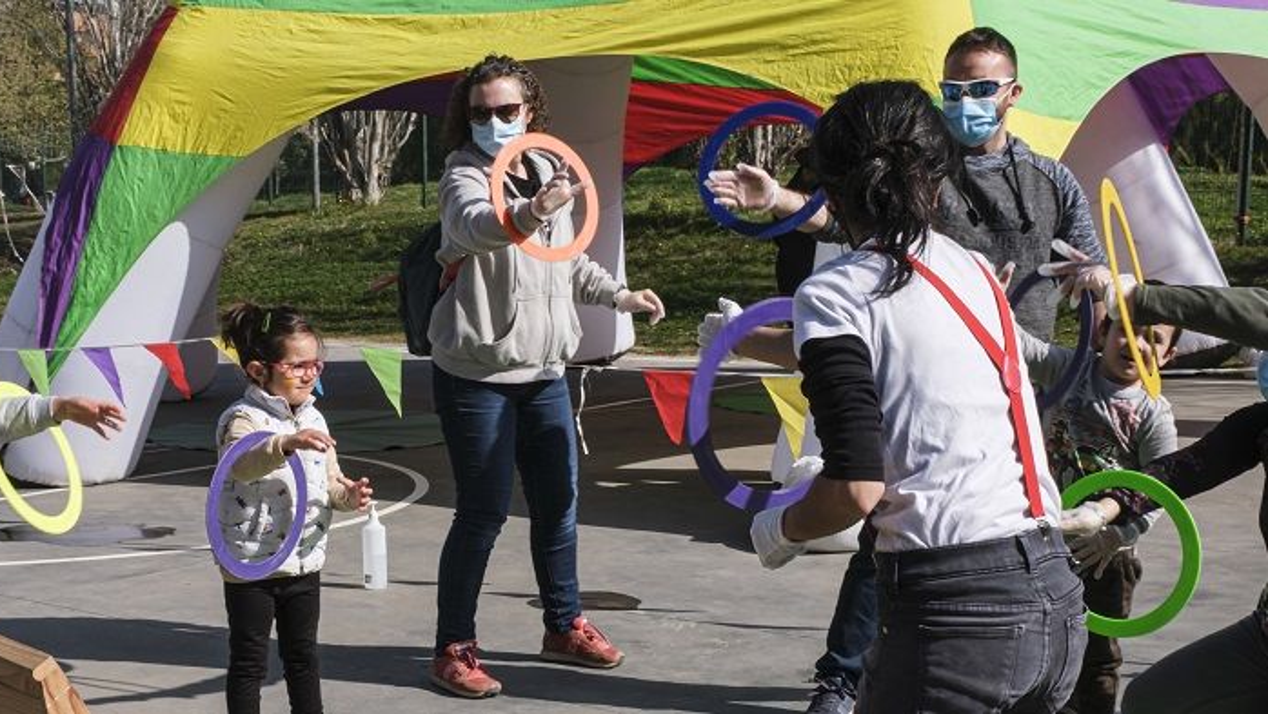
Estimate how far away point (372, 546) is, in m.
7.676
